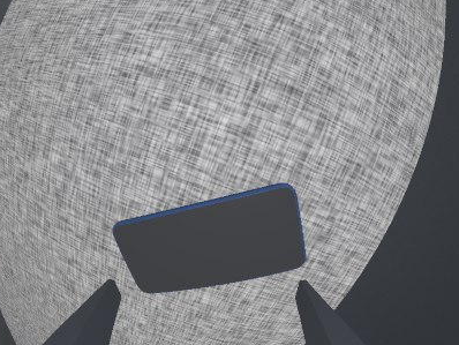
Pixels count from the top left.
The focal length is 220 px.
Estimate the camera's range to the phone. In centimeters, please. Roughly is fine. about 17 cm
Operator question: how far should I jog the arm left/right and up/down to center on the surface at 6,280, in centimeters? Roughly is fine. left by 37 cm, then down by 14 cm
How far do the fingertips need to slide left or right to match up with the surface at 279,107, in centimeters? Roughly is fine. right by 5 cm
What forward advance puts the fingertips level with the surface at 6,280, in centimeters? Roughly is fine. about 8 cm
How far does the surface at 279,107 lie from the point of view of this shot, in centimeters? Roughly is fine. about 15 cm
